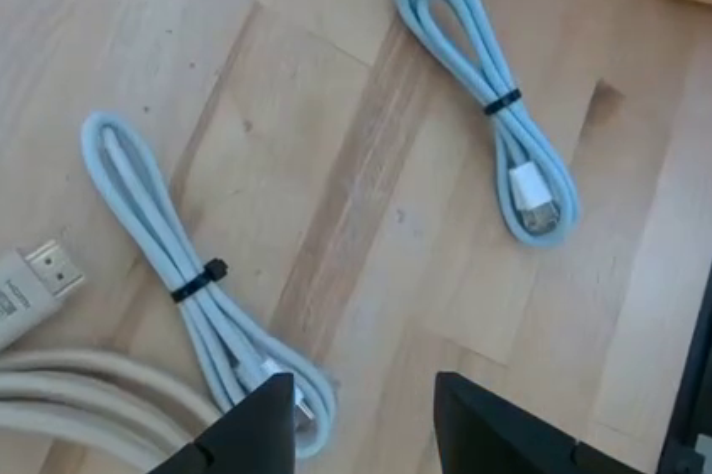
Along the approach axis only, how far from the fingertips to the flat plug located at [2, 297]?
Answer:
38 mm
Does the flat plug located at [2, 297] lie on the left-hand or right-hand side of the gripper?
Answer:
Left
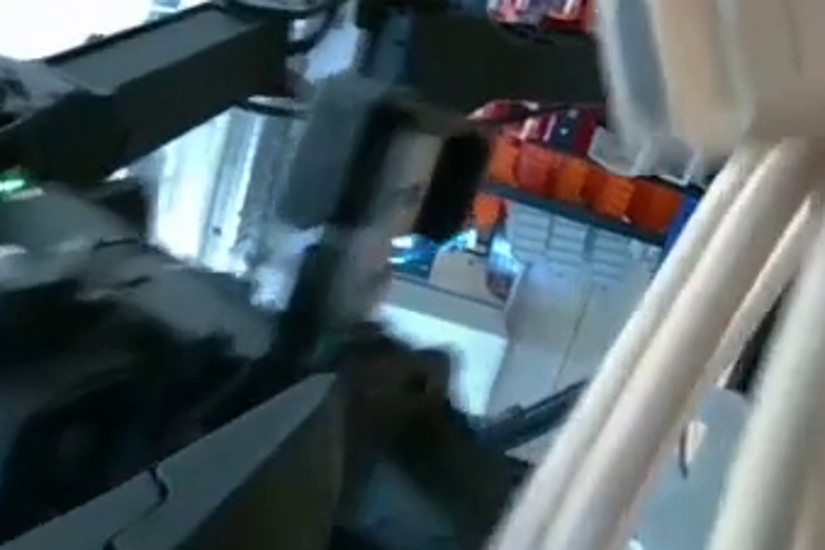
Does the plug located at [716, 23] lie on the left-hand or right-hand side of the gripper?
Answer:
Right
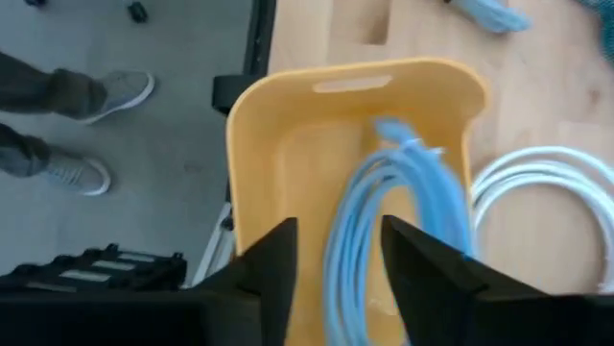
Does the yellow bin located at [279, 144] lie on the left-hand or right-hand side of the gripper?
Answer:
Left
